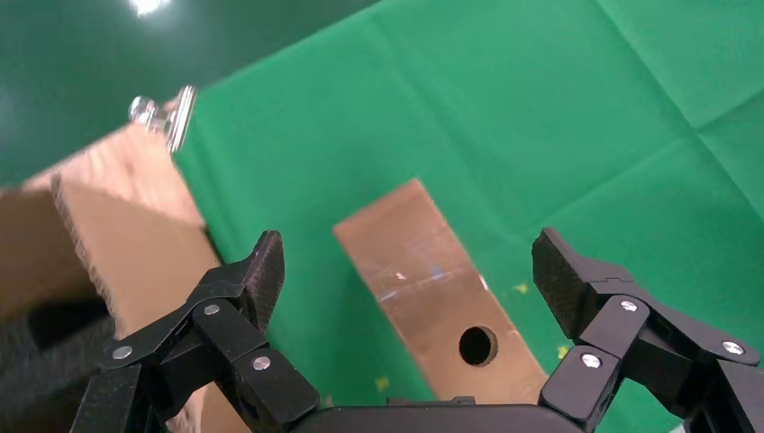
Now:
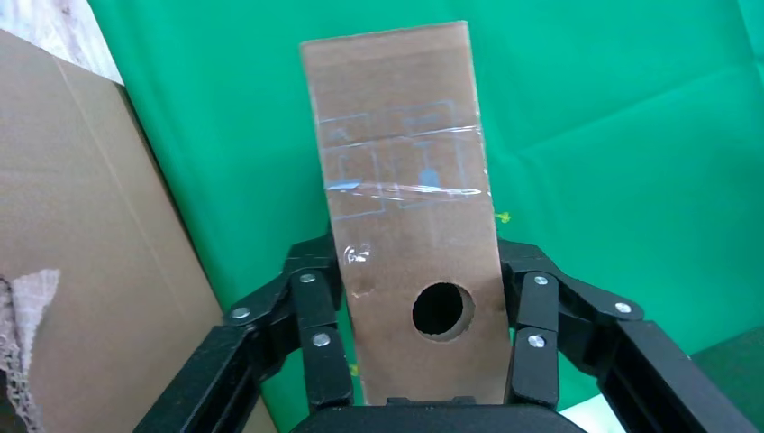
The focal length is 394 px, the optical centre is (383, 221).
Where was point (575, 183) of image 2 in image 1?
[576, 250]
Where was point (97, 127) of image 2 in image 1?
[199, 263]
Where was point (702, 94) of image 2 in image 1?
[661, 163]
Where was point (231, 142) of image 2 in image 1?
[290, 259]
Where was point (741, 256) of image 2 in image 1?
[744, 292]
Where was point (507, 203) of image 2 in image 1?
[522, 275]
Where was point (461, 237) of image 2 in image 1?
[487, 304]
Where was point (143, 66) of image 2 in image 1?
[221, 211]
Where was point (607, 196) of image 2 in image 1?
[606, 257]
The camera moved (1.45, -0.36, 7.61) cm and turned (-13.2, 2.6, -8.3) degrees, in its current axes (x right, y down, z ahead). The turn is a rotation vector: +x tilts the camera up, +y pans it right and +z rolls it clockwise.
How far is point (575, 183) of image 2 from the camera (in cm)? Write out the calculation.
Same point in image 1: (576, 250)
Lens distortion: small
Without the rotation = (576, 250) rotated by (13.2, -2.6, 8.3) degrees = (555, 185)
Parallax in x = 555 - 575 = -20 px
Pixels from centre = 555 - 383 = 172 px
Depth = (focal length * move right - pixels from centre * move ahead) / parallax = (394 * 1.45 - 172 * 7.61) / (-20) = (571.3 - 1308.92) / (-20) = -737.62 / (-20) = 36.9 cm
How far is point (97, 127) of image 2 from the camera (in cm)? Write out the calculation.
Same point in image 1: (199, 263)
Lens distortion: small
Without the rotation = (199, 263) rotated by (13.2, -2.6, 8.3) degrees = (177, 143)
Parallax in x = 177 - 97 = 80 px
Pixels from centre = 177 - 383 = -206 px
Depth = (focal length * move right - pixels from centre * move ahead) / parallax = (394 * 1.45 - (-206) * 7.61) / 80 = (571.3 - (-1567.66)) / 80 = 2138.96 / 80 = 26.7 cm
